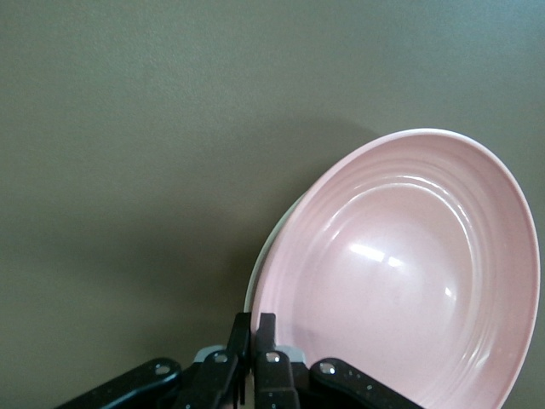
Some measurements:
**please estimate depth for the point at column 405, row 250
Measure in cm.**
19.9 cm.

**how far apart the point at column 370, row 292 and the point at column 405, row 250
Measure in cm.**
3.4 cm.

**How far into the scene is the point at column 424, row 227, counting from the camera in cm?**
20.0 cm.

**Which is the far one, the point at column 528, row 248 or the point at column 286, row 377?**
The point at column 528, row 248.

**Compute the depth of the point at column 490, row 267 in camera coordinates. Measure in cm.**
21.1 cm.

